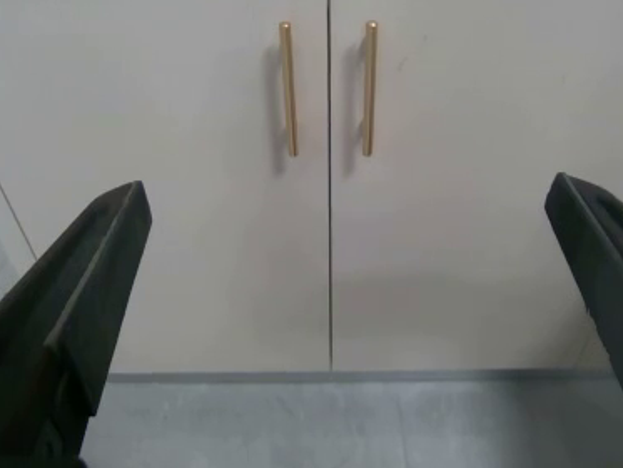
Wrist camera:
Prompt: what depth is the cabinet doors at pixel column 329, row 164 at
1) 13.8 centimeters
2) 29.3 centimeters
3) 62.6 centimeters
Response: 3

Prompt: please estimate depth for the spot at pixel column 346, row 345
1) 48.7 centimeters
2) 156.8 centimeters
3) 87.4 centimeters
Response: 3

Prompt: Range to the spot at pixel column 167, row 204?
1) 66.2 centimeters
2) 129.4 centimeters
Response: 1

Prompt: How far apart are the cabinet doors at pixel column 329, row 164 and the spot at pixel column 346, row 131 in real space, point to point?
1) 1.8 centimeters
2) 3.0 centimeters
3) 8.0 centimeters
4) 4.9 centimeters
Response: 4

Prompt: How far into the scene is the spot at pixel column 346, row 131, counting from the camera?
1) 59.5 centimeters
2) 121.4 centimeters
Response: 1

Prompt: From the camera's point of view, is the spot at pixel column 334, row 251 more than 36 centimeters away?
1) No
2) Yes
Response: 2

